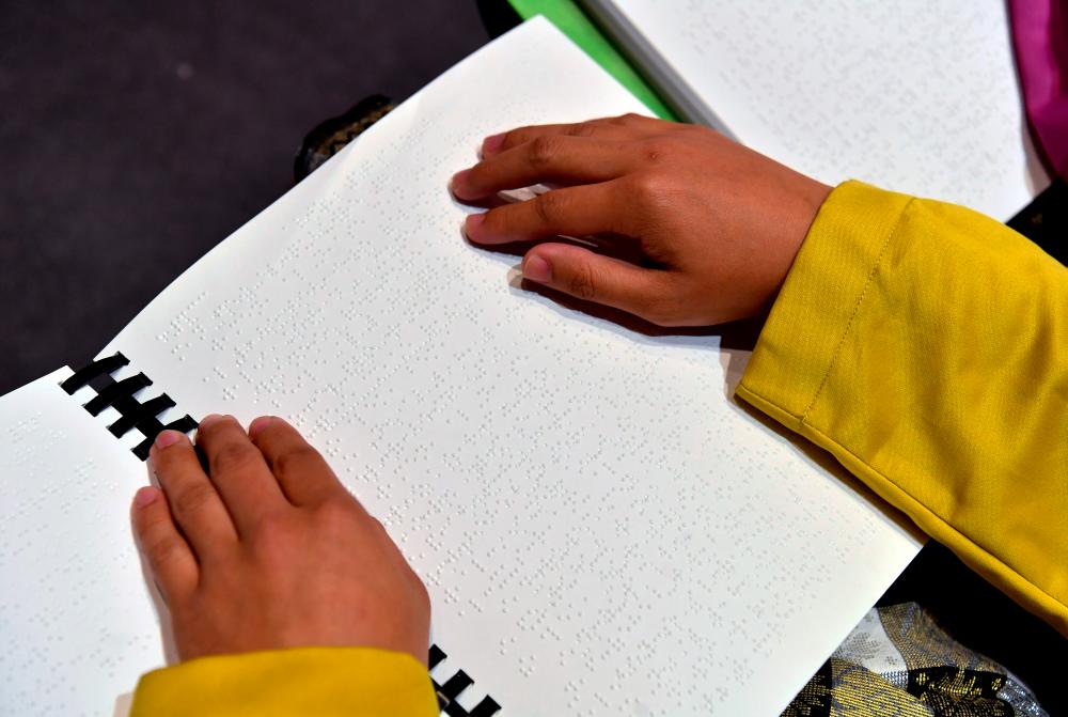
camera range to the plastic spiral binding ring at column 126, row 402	518mm.
